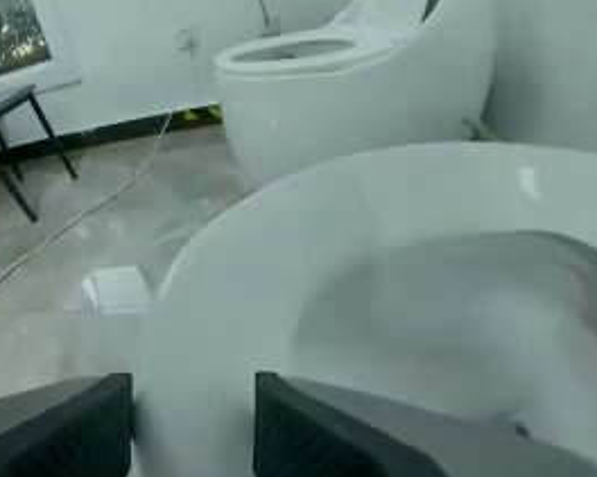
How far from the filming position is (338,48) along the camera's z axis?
2.726 ft

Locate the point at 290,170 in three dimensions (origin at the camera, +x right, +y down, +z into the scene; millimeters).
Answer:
(-15, -153, 780)

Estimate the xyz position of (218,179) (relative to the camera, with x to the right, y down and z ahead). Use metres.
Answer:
(-0.259, -0.195, 1.099)

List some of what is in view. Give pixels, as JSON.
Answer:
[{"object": "bowl", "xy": [507, 310]}]

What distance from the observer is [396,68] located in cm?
63.3

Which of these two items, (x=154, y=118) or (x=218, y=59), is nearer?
(x=218, y=59)

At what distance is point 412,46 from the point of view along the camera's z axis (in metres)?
0.616

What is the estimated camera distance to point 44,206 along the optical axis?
1006mm

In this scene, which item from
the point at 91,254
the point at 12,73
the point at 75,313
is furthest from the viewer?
the point at 12,73

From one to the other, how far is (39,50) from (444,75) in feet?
5.883

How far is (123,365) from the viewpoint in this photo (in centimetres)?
60.2

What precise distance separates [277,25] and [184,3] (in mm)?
383

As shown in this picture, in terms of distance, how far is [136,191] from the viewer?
1.064 meters

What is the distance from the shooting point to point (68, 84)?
1176mm

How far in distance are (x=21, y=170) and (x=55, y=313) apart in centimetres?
104.2

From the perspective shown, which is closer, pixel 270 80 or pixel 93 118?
pixel 270 80

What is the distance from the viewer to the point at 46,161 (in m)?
1.281

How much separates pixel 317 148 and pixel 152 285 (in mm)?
494
